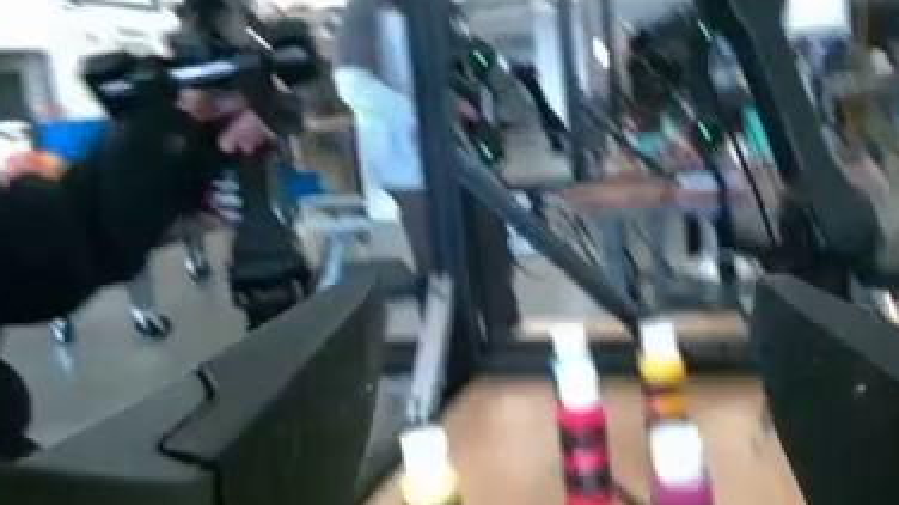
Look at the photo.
how much to nudge the hand left or right for the white cap at (675, 434)
Options: left 0.082 m | right 0.082 m
Answer: right 0.082 m
i need the depth for the white cap at (675, 434)
Options: 3.024 m | 1.570 m | 0.423 m | 0.815 m
Answer: 0.423 m
